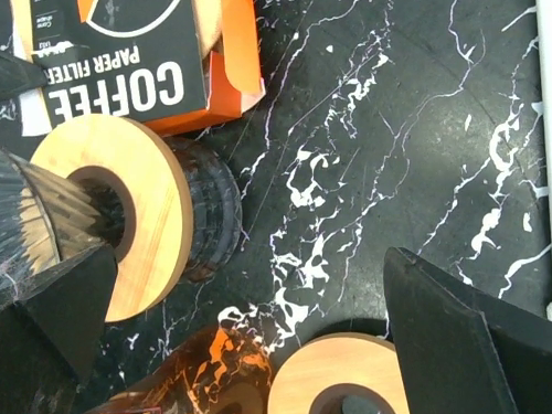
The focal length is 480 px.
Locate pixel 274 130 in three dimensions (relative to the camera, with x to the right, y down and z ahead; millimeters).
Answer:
(-1, -55, 343)

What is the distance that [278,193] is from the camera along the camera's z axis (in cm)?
34.5

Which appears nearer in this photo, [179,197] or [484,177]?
[179,197]

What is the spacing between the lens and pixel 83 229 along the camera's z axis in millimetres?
233

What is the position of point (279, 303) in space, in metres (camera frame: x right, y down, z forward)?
(0.003, 0.070, 0.350)

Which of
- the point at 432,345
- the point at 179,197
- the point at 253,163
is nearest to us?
the point at 432,345

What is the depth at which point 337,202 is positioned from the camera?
0.329m

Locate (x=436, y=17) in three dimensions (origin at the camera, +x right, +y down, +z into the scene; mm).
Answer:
(100, -118, 296)

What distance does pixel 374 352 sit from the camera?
29.9 centimetres

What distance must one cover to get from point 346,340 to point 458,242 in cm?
9.4

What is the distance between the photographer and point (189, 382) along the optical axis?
0.305 metres

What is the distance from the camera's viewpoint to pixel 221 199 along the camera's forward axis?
1.079 ft

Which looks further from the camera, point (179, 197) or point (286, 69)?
point (286, 69)

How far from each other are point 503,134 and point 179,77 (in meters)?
0.204

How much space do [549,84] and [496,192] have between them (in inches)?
2.67

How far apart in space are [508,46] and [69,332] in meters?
0.281

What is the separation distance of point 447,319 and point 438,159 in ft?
0.725

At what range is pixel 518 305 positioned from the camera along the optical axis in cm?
29.0

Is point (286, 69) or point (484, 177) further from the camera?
point (286, 69)

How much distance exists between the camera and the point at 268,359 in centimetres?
35.6

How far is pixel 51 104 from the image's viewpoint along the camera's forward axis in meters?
0.352

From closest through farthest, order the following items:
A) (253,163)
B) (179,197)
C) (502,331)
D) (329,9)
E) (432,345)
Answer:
(502,331) < (432,345) < (179,197) < (329,9) < (253,163)

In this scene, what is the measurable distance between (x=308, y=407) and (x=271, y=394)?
0.027m
